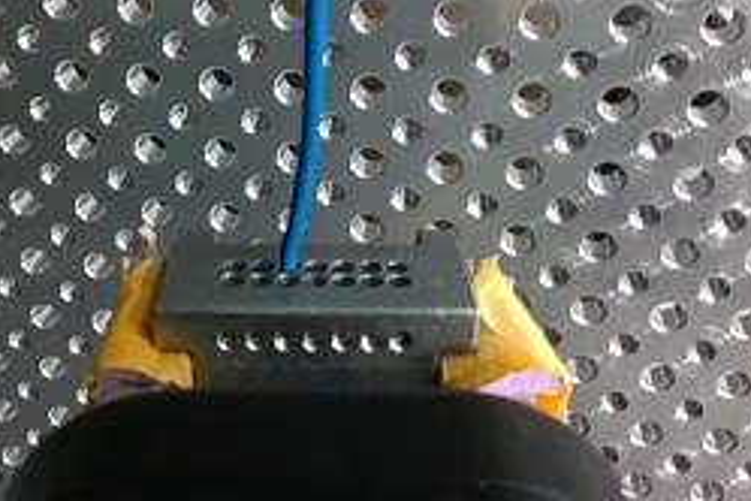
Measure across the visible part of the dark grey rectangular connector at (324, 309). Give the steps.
Real size ≈ 4.0 cm
Endpoints: (158, 309), (475, 309)
Apparent size = 475 − 158 = 317 px
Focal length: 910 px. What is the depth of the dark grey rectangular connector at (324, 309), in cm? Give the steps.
Distance = focal length × real size ÷ apparent size = 910 × 4.0 ÷ 317 = 11.5 cm
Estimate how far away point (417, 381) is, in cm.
11.9
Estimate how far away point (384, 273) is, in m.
0.123
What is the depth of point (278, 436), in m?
0.080
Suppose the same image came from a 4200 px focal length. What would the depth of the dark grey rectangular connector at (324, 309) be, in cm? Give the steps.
Distance = focal length × real size ÷ apparent size = 4200 × 4.0 ÷ 317 = 53.0 cm
